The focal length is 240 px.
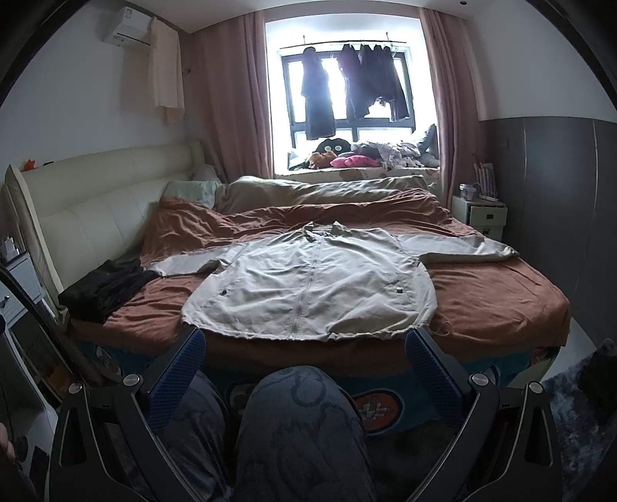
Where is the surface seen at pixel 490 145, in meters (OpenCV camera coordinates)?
(1.618, -1.027, 1.499)

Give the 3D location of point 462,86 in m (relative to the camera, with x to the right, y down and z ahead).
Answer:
(1.364, -1.537, 1.364)

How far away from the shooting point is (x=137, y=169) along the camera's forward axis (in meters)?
1.114

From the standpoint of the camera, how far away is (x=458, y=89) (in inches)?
54.28

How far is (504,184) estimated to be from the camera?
1446 mm

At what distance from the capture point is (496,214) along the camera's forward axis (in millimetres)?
1455

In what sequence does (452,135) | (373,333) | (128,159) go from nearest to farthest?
(373,333), (128,159), (452,135)

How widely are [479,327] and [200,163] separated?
2090mm

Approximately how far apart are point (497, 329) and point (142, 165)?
1797 mm

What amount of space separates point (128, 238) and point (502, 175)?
2667 millimetres

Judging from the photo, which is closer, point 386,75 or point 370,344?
point 370,344

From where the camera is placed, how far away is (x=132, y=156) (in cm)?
107.2

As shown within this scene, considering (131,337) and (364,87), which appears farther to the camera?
(364,87)

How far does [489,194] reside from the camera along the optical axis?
1565mm

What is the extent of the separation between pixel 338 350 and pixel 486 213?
1.766 m

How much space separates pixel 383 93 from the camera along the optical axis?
6.126 ft

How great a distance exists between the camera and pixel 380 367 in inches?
16.59

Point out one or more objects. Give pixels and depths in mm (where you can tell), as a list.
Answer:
- beige zip jacket (309, 281)
- cream headboard (96, 200)
- rumpled duvet (309, 192)
- brown bed sheet (494, 301)
- dark folded garment (100, 285)
- white nightstand (480, 212): 1472 mm
